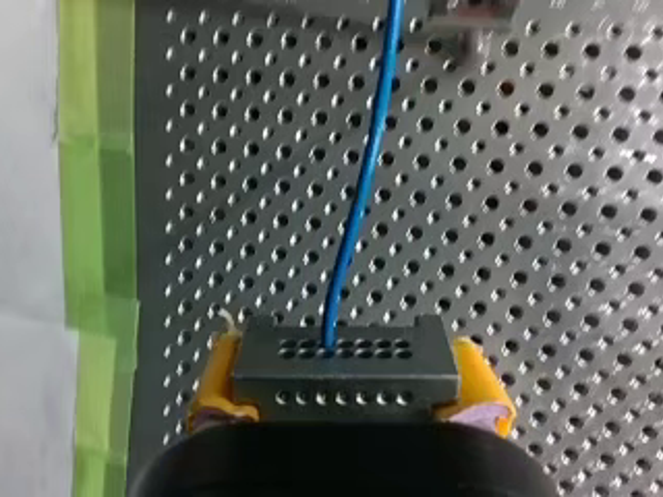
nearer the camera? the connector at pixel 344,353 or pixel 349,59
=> The connector at pixel 344,353 is in front.
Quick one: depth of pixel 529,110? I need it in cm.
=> Its depth is about 33 centimeters.
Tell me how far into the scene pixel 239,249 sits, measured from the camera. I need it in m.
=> Depth: 0.38 meters.
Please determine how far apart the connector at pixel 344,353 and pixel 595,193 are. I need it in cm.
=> roughly 26 centimeters
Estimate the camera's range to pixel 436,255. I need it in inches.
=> The depth is 14 inches.
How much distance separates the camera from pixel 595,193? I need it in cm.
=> 33 centimeters or so.
